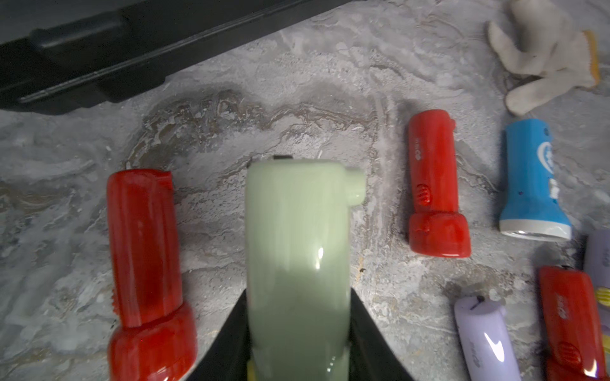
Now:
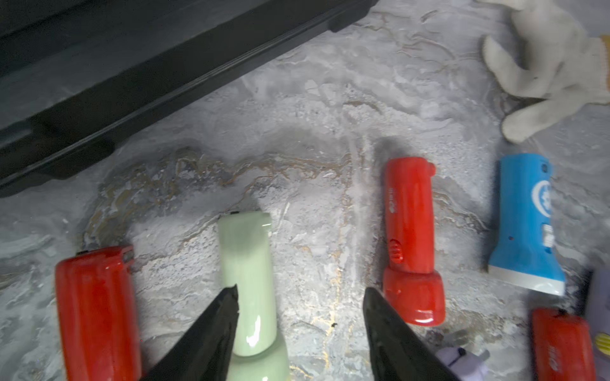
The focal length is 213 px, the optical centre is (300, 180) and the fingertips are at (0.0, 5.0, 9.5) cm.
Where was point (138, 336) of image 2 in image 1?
[179, 264]
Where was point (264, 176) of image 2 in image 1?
[299, 124]
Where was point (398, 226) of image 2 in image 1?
[425, 171]
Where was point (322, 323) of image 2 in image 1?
[352, 267]
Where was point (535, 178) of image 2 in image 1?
[539, 139]
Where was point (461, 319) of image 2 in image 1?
[477, 273]
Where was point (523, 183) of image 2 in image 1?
[529, 143]
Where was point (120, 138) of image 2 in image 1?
[172, 69]
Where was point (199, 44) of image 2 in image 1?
out of view
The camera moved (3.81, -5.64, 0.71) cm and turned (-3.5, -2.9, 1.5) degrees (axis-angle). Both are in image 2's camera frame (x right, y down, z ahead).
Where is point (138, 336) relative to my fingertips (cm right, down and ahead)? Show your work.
Same point in image 1: (179, 264)
Lens distortion: small
Corrected for the turn = (179, 264) rotated by (3.5, 2.9, -1.5) degrees = (197, 250)
Parallax in y = 250 - 336 = -86 px
Pixels from centre = 250 - 180 = 70 px
Depth = (focal length * move down - pixels from centre * move ahead) / parallax = (213 * (-5.64) - 70 * 0.71) / (-86) = (-1201.32 - 49.7) / (-86) = -1251.02 / (-86) = 14.5 cm
Right of the camera ~ -11.1 cm
Down from the camera ~ 10.0 cm
Offset = (right, down, depth) - fingertips = (-11.1, 10.0, 14.5) - (0.0, 5.0, 9.5) = (-11.1, 5.0, 5.0) cm
If I closed now, would that point be between the fingertips? no
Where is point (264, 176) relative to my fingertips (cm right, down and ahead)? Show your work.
Same point in image 1: (299, 124)
Lens distortion: small
Corrected for the turn = (299, 124) rotated by (3.5, 2.9, -1.5) degrees = (308, 110)
Parallax in y = 110 - 176 = -66 px
Pixels from centre = 110 - 180 = -70 px
Depth = (focal length * move down - pixels from centre * move ahead) / parallax = (213 * (-5.64) - (-70) * 0.71) / (-66) = (-1201.32 - (-49.7)) / (-66) = -1151.62 / (-66) = 17.4 cm
Right of the camera = (x - centre x) * depth / focal length = (264 - 300) * 17.4 / 213 = -2.9 cm
Down from the camera = (y - centre y) * depth / focal length = (176 - 180) * 17.4 / 213 = -0.3 cm
Offset = (right, down, depth) - fingertips = (-2.9, -0.3, 17.4) - (0.0, 5.0, 9.5) = (-2.9, -5.3, 7.9) cm
If I closed now, would that point be between the fingertips? no
